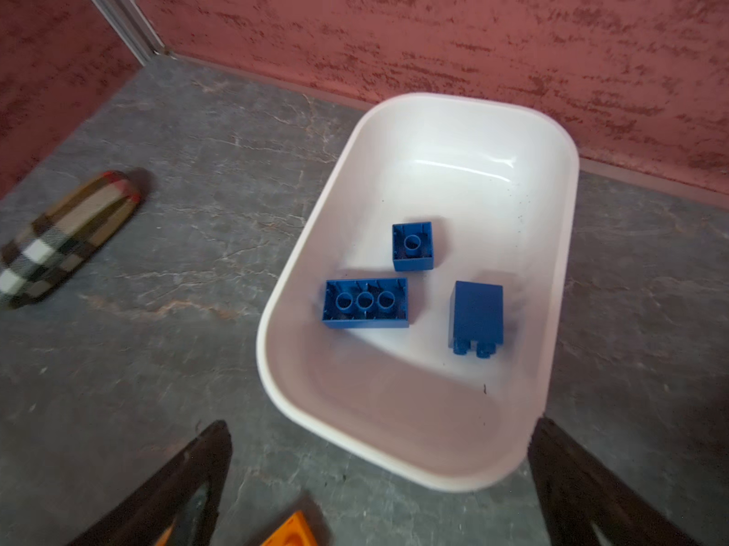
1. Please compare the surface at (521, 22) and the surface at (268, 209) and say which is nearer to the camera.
the surface at (521, 22)
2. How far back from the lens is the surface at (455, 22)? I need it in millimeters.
roughly 254mm
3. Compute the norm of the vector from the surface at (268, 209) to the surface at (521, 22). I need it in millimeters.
roughly 265mm
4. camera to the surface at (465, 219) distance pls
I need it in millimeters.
roughly 266mm
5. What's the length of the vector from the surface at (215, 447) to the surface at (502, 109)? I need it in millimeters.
roughly 259mm
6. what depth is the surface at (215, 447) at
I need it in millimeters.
roughly 90mm
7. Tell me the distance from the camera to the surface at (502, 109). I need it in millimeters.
roughly 227mm
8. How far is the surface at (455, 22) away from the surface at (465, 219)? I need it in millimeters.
roughly 156mm
